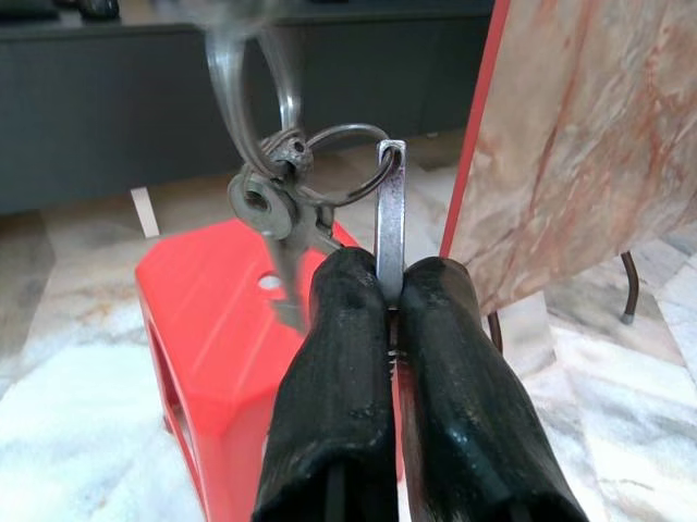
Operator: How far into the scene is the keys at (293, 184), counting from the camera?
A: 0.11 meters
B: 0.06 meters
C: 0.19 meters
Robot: A
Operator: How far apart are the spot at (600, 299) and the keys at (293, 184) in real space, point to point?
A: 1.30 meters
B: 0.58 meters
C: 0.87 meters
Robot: A
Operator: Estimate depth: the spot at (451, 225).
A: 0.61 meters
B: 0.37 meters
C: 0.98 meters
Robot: A
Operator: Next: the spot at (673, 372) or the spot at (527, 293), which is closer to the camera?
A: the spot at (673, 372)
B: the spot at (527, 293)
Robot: B
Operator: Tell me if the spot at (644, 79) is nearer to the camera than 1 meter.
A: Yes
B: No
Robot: A
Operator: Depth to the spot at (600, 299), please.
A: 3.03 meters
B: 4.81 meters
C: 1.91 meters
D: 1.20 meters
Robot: D
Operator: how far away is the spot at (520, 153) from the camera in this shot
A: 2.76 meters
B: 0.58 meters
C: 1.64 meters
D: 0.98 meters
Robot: B
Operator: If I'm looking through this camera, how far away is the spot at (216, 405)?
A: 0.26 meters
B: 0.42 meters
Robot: B
